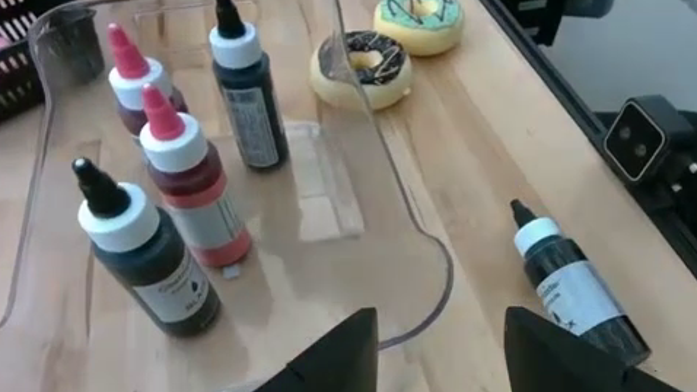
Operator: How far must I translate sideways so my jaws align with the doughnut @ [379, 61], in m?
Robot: 0.030 left
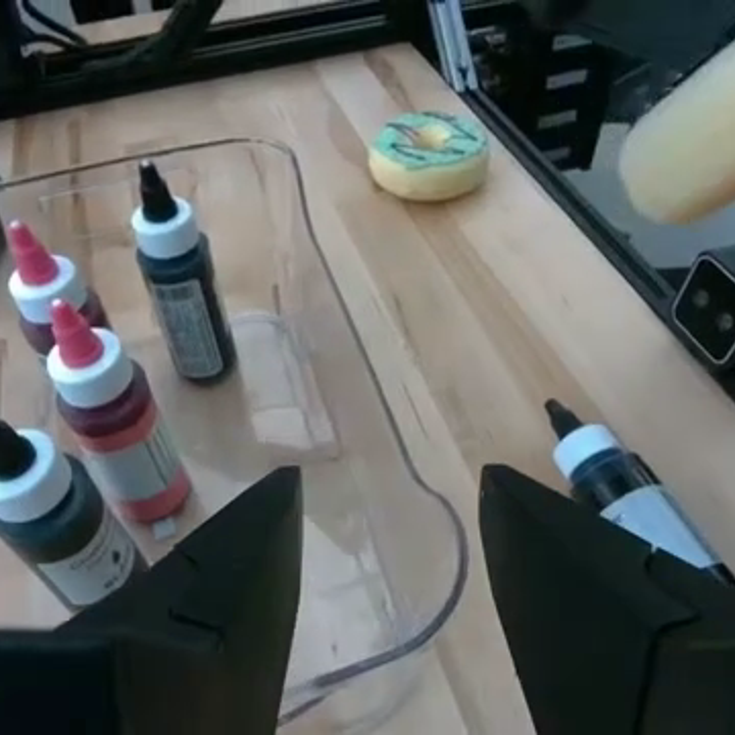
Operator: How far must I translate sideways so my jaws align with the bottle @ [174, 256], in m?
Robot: 0.083 left
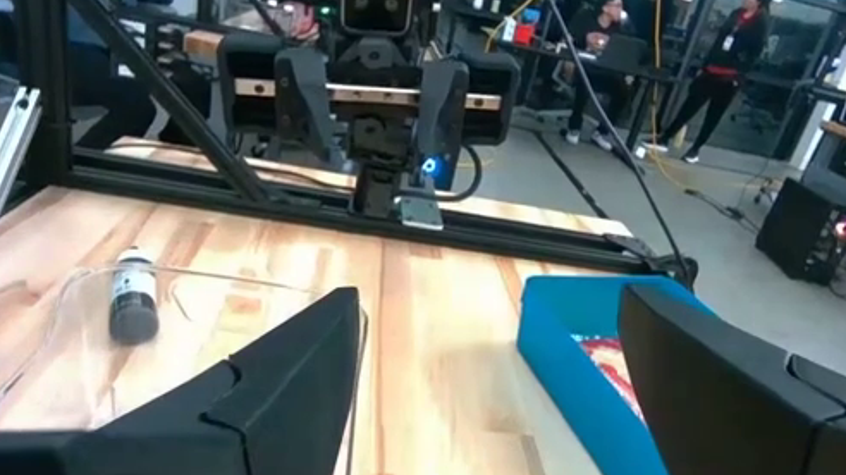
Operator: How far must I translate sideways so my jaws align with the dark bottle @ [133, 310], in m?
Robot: 0.247 left
